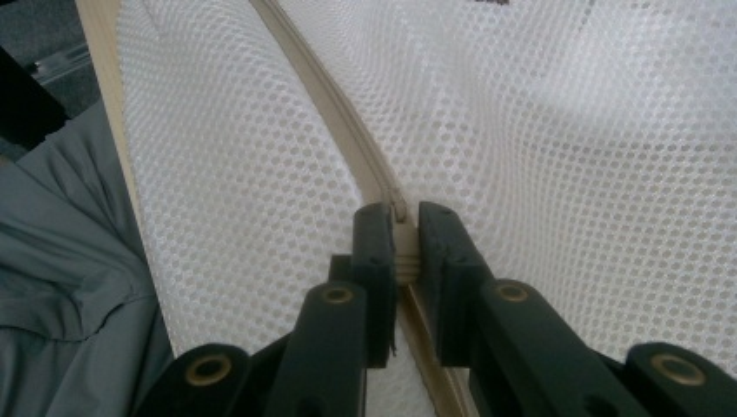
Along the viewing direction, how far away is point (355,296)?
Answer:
About 6.8 centimeters.
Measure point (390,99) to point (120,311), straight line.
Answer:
About 20.0 centimeters.
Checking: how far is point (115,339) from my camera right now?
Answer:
About 21.5 centimeters.
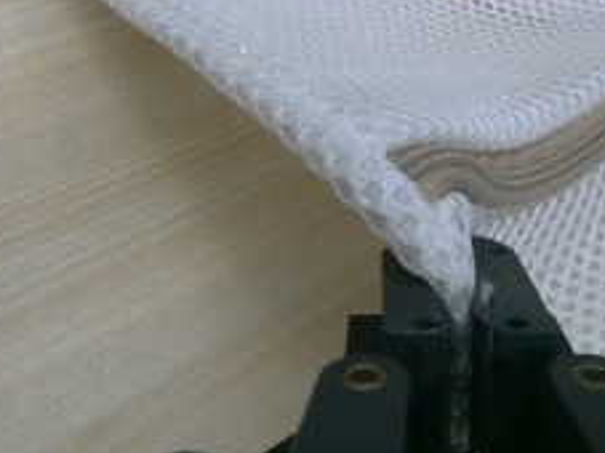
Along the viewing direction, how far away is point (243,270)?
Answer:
About 13.4 centimeters.
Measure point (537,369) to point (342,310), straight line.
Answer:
About 6.5 centimeters.
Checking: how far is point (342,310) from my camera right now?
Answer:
About 13.4 centimeters.
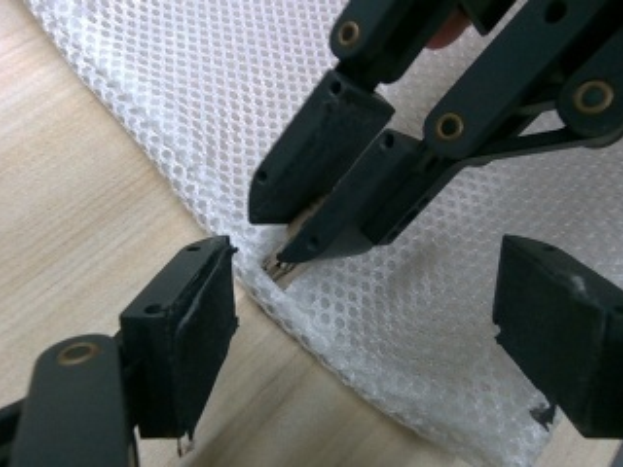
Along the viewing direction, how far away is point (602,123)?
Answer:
About 6.7 centimeters.
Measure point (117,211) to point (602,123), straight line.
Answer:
About 12.1 centimeters.
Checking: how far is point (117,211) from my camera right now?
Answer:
About 12.6 centimeters.
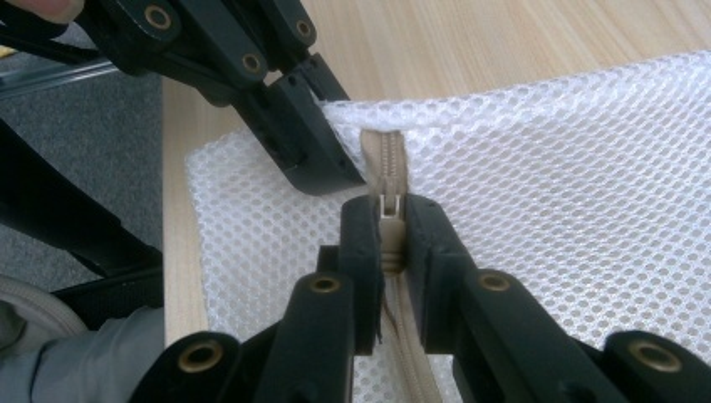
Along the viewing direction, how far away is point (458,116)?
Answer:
About 13.6 centimeters.
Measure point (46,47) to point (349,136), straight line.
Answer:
About 128.4 centimeters.
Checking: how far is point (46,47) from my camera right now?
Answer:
About 99.1 centimeters.
